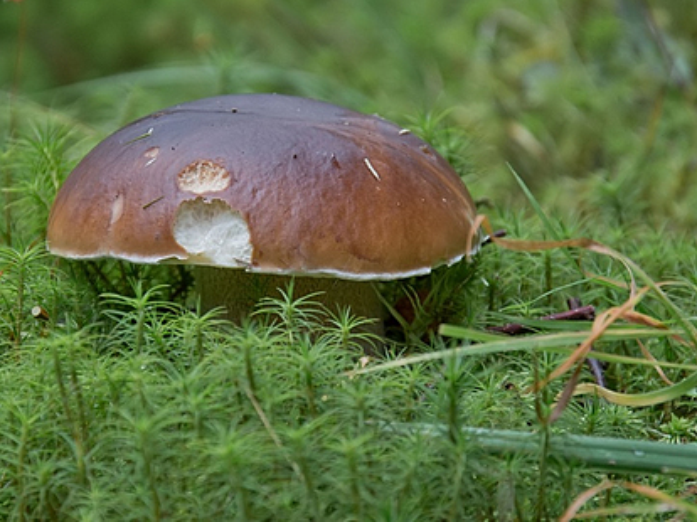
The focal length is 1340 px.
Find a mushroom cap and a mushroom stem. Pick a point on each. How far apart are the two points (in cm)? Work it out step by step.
Mushroom cap: pixel (266, 192), depth: about 36.5 cm
Mushroom stem: pixel (270, 285), depth: about 39.4 cm
Gap in the image plane: about 2.7 cm
Depth gap = 39.4 - 36.5 = 2.9 cm
Distance = sqrt(gap in the image plane^2 + depth gap^2) = sqrt(2.7^2 + 2.9^2) = 4.0 cm
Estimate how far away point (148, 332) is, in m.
0.365
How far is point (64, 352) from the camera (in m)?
0.345
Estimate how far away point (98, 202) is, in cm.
37.6
